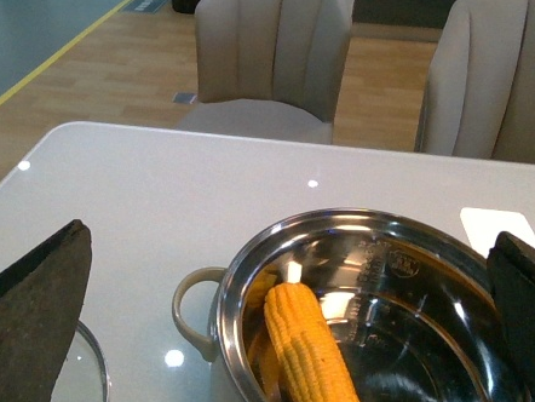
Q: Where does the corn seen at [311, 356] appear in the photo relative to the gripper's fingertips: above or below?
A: below
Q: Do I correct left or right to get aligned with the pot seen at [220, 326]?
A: left
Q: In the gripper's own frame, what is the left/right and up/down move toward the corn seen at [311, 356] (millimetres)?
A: right: 42 millimetres, then down: 248 millimetres
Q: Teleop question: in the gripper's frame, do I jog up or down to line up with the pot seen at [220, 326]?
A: down
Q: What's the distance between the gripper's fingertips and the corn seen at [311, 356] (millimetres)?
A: approximately 294 millimetres
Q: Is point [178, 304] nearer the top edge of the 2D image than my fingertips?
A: no
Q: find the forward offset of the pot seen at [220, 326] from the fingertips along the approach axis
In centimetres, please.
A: approximately 15.6 centimetres
